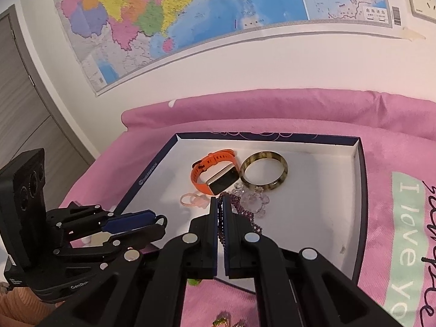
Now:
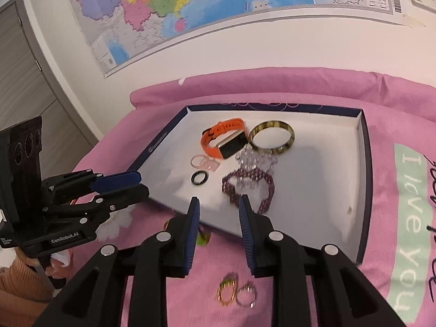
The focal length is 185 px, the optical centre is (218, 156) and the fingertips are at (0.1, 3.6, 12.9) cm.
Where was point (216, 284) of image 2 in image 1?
[210, 321]
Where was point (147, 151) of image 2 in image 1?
[137, 184]
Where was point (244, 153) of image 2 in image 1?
[235, 191]
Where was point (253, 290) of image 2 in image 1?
out of view
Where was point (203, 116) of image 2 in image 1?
[194, 145]
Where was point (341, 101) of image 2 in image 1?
[337, 128]
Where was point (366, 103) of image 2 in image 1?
[363, 127]
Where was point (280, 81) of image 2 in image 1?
[274, 105]
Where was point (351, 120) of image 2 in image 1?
[347, 149]
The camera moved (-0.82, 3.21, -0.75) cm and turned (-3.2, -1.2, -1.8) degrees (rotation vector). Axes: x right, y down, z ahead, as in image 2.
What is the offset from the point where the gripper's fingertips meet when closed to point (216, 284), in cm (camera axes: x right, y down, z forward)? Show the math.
Same point in image 1: (210, 321)
Lens distortion: too large to triangulate
Depth by eye ≈ 13.6 cm
Right of the camera ≈ -0.1 cm
Down from the camera ≈ 11.3 cm
Offset = (right, down, depth) − fingertips = (-0.1, 11.3, 13.6) − (0.1, 3.6, 12.9) = (-0.2, 7.7, 0.7) cm
Would closing now pinch that exact spot? no
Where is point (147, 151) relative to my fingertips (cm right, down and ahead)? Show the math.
Same point in image 1: (137, 184)
Lens distortion: too large to triangulate
Depth by eye ≈ 27.8 cm
Right of the camera ≈ -11.3 cm
Down from the camera ≈ -0.8 cm
Offset = (right, down, depth) − fingertips = (-11.3, -0.8, 27.8) − (0.1, 3.6, 12.9) = (-11.4, -4.4, 14.9) cm
Would closing now pinch that exact spot? no
